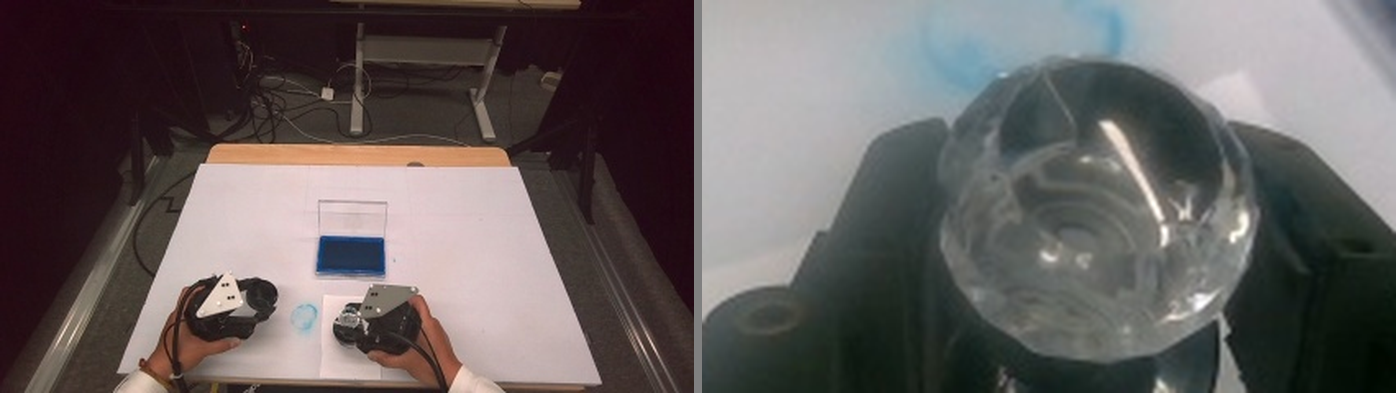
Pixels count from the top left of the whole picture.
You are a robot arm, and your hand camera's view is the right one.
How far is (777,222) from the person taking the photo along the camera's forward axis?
6.45 inches

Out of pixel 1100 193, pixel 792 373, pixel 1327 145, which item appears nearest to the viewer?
pixel 792 373

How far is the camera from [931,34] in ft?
0.624

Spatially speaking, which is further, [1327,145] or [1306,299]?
[1327,145]

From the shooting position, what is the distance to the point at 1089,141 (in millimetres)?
87

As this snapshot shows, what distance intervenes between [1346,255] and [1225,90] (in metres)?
0.117

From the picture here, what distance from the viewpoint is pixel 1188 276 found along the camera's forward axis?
83 millimetres

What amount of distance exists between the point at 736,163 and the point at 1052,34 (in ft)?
0.259

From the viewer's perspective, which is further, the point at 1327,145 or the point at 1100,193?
the point at 1327,145

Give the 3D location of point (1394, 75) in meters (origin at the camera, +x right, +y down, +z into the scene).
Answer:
(0.083, -0.029, 0.194)

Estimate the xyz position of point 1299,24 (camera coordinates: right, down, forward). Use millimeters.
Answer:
(62, -43, 200)

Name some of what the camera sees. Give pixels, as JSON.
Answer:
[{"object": "clear faceted knob", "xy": [1093, 203]}]

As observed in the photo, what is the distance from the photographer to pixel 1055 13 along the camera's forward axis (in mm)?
196

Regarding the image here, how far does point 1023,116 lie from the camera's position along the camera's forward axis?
0.289 feet

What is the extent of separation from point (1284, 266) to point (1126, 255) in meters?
0.016

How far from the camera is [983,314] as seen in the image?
81 millimetres

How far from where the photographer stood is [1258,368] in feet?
0.298

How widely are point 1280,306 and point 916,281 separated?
38 mm
